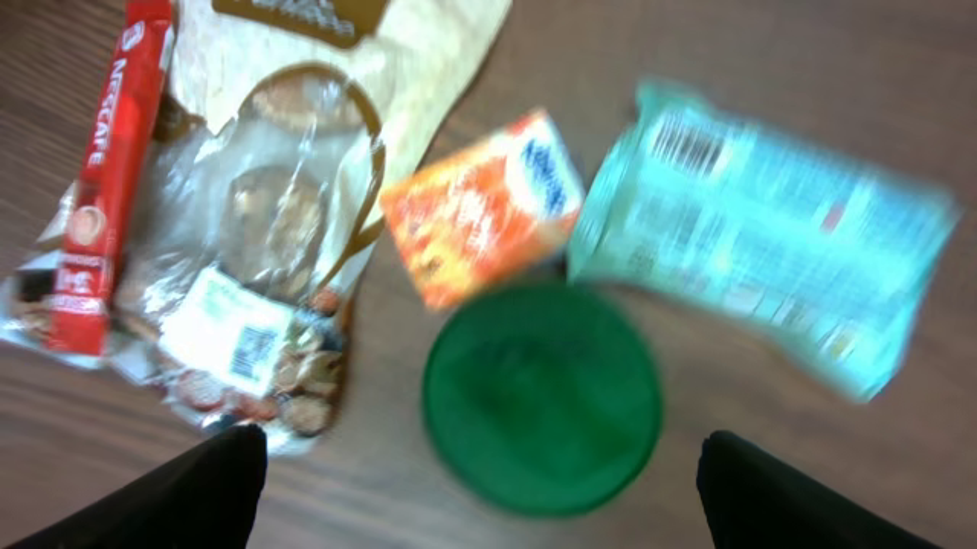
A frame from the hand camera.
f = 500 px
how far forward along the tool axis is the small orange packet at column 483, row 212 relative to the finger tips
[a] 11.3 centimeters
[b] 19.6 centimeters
a
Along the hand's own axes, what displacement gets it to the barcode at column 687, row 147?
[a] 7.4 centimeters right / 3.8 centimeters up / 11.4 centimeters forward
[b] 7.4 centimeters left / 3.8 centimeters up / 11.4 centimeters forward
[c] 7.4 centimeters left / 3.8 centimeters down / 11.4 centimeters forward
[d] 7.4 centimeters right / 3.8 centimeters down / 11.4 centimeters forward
a
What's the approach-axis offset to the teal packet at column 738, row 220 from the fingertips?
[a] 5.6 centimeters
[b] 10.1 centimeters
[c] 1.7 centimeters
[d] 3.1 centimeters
b
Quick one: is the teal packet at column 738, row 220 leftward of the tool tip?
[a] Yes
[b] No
b
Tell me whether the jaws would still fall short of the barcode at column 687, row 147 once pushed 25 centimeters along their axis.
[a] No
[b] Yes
a
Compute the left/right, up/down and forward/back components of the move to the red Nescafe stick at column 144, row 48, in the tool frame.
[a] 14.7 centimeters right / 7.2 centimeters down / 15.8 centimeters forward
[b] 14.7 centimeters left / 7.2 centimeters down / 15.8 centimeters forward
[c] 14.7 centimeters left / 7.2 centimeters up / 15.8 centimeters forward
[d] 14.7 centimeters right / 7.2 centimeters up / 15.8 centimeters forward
c
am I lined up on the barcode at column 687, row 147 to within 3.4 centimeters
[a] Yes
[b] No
b
